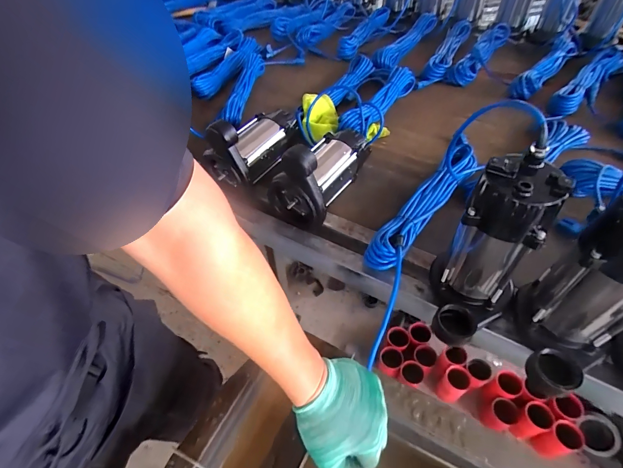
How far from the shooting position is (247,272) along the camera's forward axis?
28.4cm

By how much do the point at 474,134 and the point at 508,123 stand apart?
75 millimetres

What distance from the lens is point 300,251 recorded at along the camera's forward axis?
24.66 inches

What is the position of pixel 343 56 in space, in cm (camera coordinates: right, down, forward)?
(10.2, -56.4, 107.0)

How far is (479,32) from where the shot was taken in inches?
43.35

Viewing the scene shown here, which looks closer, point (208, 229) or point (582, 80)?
point (208, 229)

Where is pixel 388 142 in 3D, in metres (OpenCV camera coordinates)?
(0.190, -0.226, 0.829)

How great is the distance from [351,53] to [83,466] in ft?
3.717

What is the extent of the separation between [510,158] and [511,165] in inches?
0.52

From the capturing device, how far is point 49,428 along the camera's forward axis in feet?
1.027

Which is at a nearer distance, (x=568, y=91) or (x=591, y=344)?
(x=591, y=344)

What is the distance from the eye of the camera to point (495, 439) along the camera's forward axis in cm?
40.4

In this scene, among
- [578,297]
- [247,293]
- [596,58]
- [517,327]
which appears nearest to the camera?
[247,293]

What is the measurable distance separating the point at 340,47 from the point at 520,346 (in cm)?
96.4

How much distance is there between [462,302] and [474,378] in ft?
2.417

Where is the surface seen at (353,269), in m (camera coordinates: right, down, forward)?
(0.073, 0.062, 0.579)

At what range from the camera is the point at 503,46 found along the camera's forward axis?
41.62 inches

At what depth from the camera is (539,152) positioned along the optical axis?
371 mm

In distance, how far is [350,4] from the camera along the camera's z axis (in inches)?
48.16

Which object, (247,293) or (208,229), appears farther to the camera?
(247,293)

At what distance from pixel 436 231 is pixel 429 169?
20.6cm

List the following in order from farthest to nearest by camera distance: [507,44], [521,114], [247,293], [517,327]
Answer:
[507,44], [521,114], [517,327], [247,293]

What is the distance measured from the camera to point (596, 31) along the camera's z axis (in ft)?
3.332
